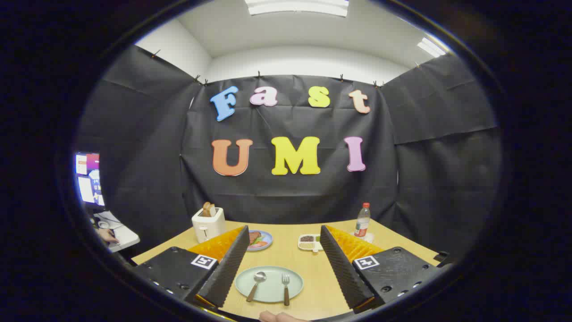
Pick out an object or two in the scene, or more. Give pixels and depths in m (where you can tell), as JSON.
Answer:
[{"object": "pale green plate", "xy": [269, 293]}, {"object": "fork", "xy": [285, 282]}, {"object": "wooden table", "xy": [311, 266], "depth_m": 0.403}]

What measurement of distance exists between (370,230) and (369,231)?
0.013 metres

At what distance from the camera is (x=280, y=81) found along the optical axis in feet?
3.534

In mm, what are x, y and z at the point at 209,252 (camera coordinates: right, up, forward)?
(-61, -76, 76)

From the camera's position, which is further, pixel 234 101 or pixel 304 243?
pixel 234 101

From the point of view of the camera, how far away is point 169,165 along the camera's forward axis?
759 millimetres

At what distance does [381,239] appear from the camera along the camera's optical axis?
20.02 inches

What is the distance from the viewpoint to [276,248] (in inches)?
21.72

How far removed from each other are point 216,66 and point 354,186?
1936 millimetres

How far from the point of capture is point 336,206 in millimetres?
1030

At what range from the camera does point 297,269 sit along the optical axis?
1.278 ft

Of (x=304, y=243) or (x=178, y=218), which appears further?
(x=178, y=218)

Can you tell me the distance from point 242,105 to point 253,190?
2.569ft

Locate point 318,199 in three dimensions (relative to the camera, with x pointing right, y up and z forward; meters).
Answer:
(0.209, -0.290, 1.026)

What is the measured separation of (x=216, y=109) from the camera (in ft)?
3.348

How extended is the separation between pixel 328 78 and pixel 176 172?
160.9cm

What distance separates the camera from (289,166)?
3.443 feet

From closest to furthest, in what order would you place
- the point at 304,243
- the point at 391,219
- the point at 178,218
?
the point at 304,243 < the point at 178,218 < the point at 391,219
